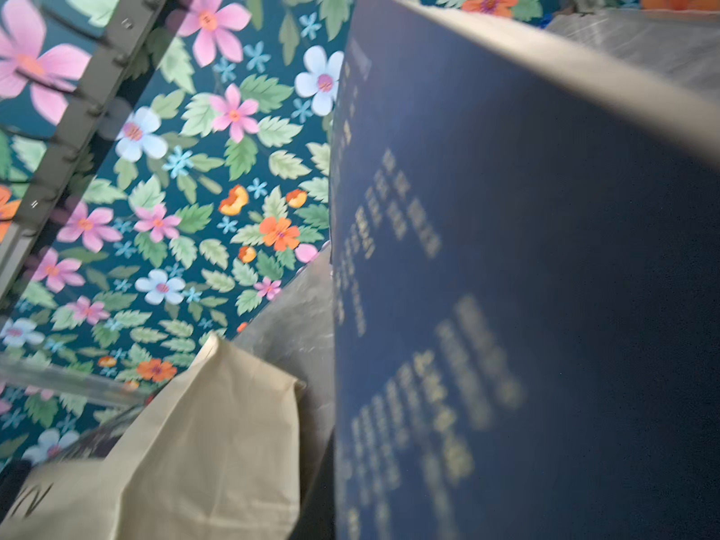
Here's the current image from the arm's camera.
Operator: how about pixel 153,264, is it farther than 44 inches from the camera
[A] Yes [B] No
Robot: [B] No
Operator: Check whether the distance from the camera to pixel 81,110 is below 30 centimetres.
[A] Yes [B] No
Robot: [B] No
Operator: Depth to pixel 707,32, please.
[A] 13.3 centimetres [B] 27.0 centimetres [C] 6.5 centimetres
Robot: [B] 27.0 centimetres
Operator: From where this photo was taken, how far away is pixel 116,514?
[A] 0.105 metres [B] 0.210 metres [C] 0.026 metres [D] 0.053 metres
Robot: [B] 0.210 metres
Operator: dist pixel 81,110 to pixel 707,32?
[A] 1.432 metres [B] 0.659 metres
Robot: [B] 0.659 metres
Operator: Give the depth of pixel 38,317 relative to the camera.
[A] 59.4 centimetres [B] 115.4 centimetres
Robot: [A] 59.4 centimetres
